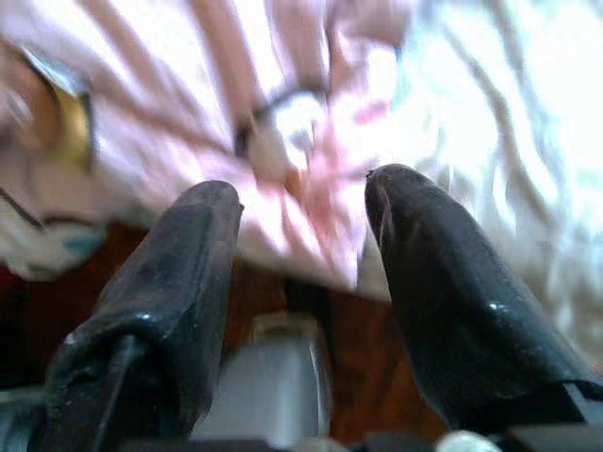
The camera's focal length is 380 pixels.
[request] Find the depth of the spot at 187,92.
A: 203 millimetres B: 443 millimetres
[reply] A
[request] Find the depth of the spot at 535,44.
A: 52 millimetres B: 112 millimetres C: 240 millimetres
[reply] C
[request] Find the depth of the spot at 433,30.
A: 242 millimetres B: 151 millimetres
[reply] A
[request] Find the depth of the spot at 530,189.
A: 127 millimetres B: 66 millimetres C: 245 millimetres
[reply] C
